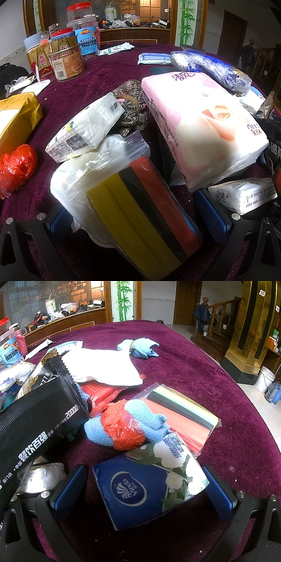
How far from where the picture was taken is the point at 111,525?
3.13 inches

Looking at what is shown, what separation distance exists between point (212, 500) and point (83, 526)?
10.4cm

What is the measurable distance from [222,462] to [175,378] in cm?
14.1

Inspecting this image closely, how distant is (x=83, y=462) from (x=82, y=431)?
0.04 metres

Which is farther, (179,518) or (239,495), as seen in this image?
(179,518)

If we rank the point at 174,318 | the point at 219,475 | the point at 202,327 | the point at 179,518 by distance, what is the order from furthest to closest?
the point at 174,318, the point at 202,327, the point at 219,475, the point at 179,518

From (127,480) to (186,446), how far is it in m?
0.05

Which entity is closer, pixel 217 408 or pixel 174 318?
pixel 217 408

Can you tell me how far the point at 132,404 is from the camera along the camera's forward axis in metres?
0.10

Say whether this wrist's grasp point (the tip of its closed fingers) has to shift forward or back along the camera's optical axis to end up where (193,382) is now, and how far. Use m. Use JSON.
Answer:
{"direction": "forward", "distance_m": 0.062}

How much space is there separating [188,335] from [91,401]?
3707 millimetres

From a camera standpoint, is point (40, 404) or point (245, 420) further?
point (245, 420)

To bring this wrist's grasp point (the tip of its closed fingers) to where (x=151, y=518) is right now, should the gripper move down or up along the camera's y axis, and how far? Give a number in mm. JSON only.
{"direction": "down", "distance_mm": 21}

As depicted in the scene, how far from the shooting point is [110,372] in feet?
0.45

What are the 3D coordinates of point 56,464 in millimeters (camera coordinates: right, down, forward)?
(-77, 38, 99)

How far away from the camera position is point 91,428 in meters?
0.11

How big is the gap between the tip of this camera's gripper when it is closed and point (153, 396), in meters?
0.07

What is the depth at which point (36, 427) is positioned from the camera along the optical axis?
7.2cm

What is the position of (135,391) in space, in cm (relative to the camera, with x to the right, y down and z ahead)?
(-0.6, -4.0, 17.5)

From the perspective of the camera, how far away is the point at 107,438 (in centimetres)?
9.9

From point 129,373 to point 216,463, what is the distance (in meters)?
0.13

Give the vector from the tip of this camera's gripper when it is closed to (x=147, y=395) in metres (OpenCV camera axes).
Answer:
(0.003, -0.071, 0.022)

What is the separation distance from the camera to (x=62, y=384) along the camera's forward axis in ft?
0.29

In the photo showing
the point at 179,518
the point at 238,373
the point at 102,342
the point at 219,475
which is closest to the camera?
the point at 179,518

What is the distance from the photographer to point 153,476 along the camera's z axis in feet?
0.27

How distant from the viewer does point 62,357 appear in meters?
0.14

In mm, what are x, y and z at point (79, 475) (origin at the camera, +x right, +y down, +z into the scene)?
(-49, 43, 92)
